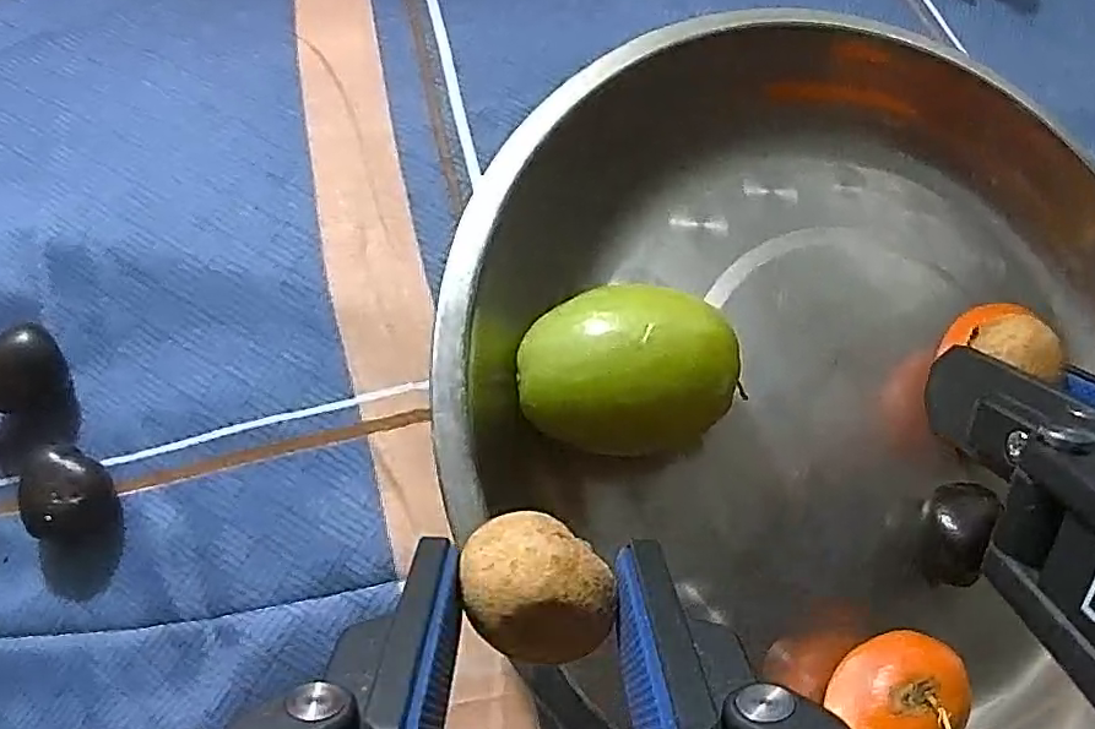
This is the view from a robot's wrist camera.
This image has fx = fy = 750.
Operator: If you slide a card upward over the picture from the bottom, which of the green fruit seen at (x=628, y=369) or the tan round fruit seen at (x=540, y=591) disappears later?
Robot: the green fruit
Operator: Sorting objects by depth in ascending order, with depth measured from the camera, which comes first, the tan round fruit seen at (x=540, y=591) or the green fruit seen at (x=628, y=369)?
Robot: the tan round fruit
Operator: Which side of the image has the steel bowl seen at (x=839, y=181) in it, right or left?
Robot: right
Operator: If rows were numbered upward starting from the bottom edge, which of the tan round fruit seen at (x=540, y=591) or the green fruit seen at (x=628, y=369) would be in a higher-numbered row?
Robot: the green fruit
Operator: If a sorter got both items wrong, which would it have put in the 'large' bin: the green fruit seen at (x=628, y=369) or the tan round fruit seen at (x=540, y=591)?
Robot: the tan round fruit
Operator: If the image were rotated 180 degrees, which side would the steel bowl seen at (x=839, y=181) be on, right or left?
Robot: left
